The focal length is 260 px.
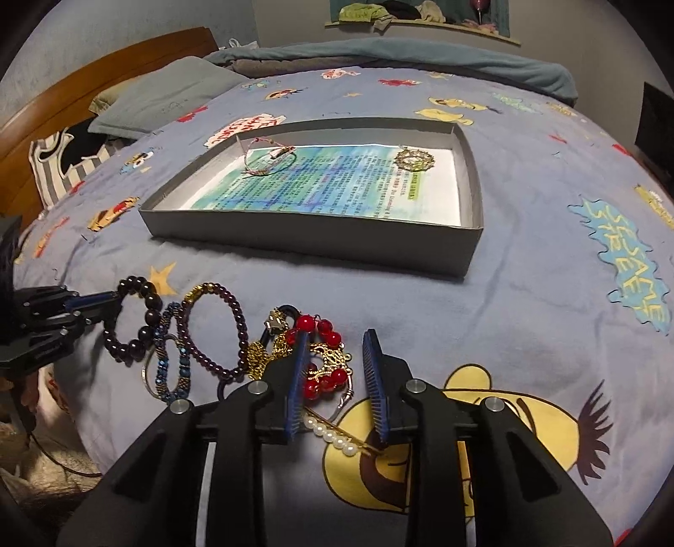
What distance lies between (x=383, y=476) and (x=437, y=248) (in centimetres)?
11.4

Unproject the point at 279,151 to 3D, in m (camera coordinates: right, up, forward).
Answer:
(-0.069, 0.158, 0.298)

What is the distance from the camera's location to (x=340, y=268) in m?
0.153

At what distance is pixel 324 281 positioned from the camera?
14.9 cm

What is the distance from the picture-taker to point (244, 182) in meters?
0.259

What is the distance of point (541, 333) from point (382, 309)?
0.089m

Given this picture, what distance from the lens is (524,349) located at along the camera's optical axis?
99 millimetres

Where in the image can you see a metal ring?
[169,366]

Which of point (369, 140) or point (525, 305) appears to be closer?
point (525, 305)

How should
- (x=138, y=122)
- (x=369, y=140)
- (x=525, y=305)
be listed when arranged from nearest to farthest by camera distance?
(x=525, y=305)
(x=369, y=140)
(x=138, y=122)

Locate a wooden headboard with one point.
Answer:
[84,72]

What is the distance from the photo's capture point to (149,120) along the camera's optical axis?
22.95 inches

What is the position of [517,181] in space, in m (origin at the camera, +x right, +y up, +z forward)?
(0.182, 0.094, 0.196)

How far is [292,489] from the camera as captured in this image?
0.091m

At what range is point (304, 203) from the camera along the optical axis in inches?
8.32

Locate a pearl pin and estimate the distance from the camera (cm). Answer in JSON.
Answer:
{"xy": [332, 435], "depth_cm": 10.1}

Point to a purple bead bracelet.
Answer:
(234,324)

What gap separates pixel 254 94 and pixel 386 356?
90.4 centimetres

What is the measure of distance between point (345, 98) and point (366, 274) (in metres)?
0.495

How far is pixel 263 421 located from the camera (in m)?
0.064

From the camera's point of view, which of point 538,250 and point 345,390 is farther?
point 538,250
